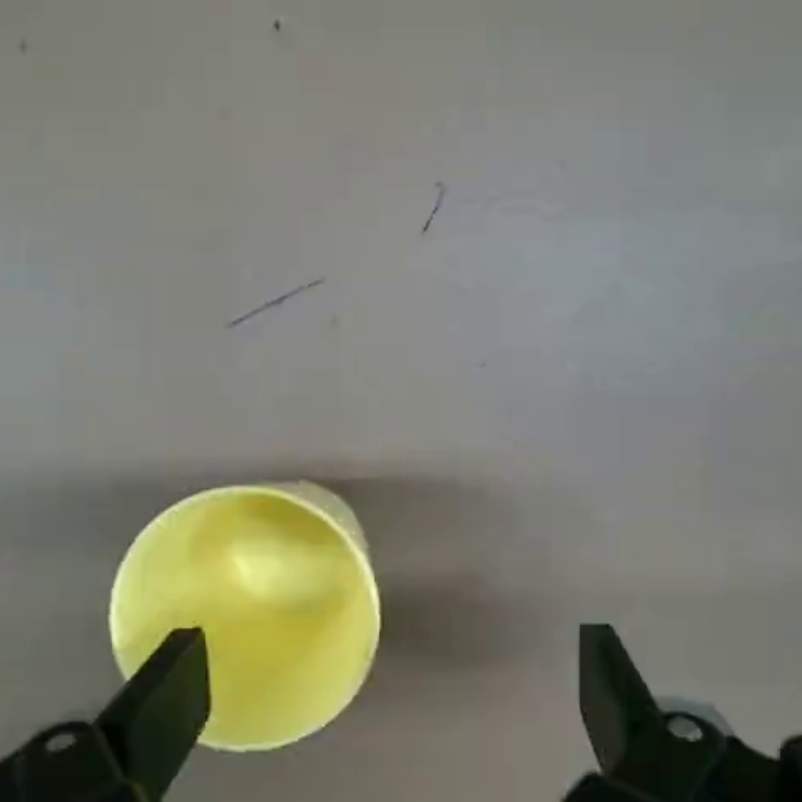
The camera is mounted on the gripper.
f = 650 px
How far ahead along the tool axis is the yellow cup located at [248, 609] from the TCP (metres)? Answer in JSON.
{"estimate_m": 0.090}

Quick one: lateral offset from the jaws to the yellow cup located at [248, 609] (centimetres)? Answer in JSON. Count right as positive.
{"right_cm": -6.4}

